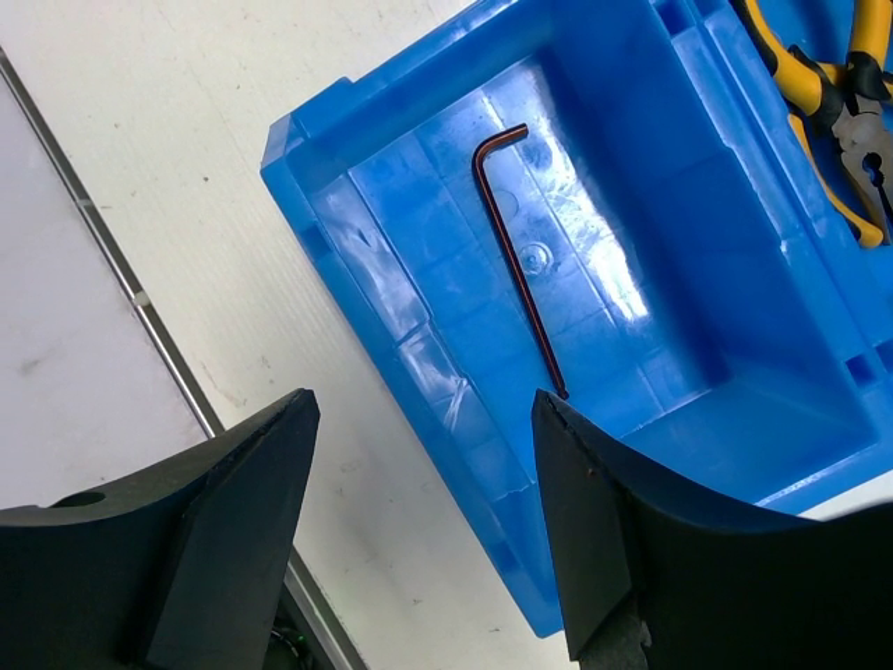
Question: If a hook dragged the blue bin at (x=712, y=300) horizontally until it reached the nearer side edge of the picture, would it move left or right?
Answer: right

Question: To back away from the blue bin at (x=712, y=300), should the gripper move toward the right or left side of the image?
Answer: left

